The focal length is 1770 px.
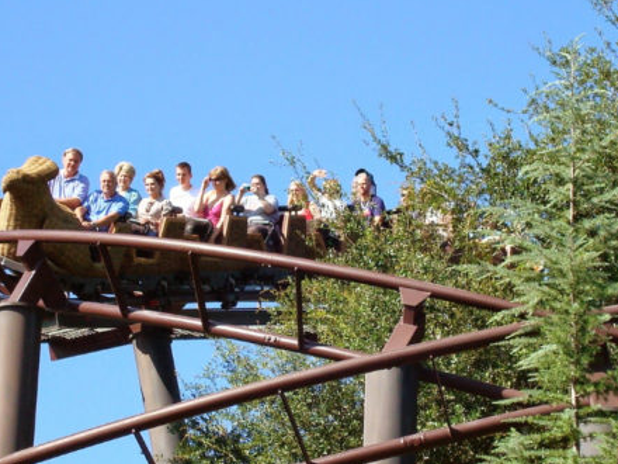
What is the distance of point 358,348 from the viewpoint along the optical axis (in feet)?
54.1

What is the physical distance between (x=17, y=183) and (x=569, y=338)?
6376 mm

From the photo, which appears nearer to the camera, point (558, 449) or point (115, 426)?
point (558, 449)

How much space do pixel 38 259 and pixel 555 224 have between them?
609cm

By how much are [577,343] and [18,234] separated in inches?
244

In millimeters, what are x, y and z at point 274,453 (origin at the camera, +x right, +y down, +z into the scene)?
(-323, 2077, 16536)

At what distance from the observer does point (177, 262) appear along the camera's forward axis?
587 inches

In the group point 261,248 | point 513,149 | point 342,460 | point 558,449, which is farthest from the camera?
point 513,149

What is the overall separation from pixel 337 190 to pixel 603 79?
3.46m

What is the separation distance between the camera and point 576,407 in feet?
26.6

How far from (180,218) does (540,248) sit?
6.76 metres

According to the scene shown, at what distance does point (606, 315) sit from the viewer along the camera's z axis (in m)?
8.03

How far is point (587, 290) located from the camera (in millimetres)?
7958

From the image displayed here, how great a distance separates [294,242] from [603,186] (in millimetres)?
7511

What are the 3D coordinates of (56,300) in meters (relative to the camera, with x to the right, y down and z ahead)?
(-1.94, 0.52, 13.59)

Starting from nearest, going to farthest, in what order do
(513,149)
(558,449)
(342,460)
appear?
1. (558,449)
2. (342,460)
3. (513,149)

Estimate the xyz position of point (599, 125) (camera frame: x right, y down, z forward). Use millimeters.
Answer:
(1514, -553, 9215)

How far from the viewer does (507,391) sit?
1116 cm

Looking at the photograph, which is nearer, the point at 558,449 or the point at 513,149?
the point at 558,449

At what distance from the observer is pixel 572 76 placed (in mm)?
8950

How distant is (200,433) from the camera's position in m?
16.9

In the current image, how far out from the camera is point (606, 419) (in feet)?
26.2

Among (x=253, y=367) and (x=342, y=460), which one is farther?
(x=253, y=367)
